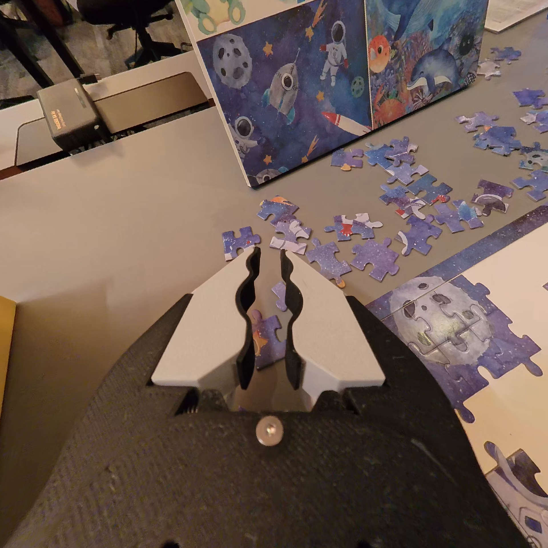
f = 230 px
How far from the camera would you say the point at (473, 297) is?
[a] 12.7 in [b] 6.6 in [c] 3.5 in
[b] 6.6 in
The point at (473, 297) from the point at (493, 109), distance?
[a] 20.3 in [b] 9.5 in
[b] 9.5 in
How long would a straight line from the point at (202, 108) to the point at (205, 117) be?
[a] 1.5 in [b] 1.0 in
[a] 1.5 in
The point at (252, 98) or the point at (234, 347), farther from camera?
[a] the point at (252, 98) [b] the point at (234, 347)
[a] the point at (252, 98)
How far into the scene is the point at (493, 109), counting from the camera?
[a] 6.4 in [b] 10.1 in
[b] 10.1 in
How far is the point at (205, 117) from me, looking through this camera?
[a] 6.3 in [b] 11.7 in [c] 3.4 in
[b] 11.7 in
